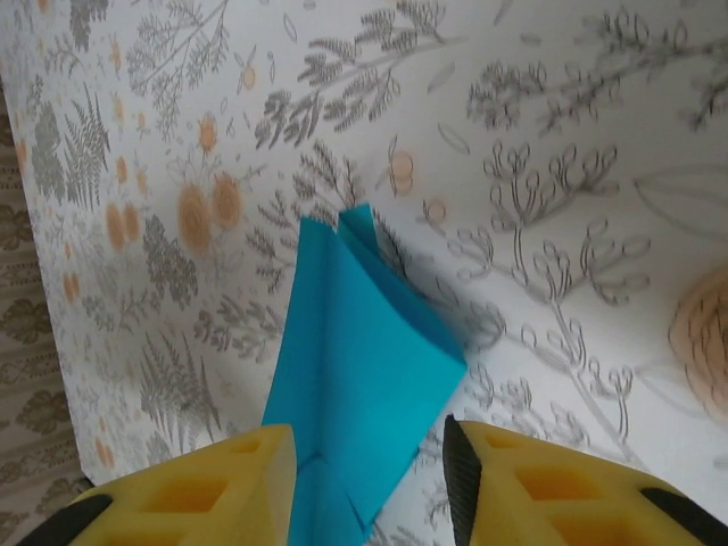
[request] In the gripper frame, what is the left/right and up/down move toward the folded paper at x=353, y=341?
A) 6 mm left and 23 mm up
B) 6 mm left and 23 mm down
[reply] B
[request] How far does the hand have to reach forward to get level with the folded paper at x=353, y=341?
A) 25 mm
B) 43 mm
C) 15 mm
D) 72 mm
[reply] D
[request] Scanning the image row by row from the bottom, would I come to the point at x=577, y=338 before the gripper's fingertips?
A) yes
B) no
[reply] B
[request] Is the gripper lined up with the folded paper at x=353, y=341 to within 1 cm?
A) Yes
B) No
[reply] B
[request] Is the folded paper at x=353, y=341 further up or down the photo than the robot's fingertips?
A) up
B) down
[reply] A
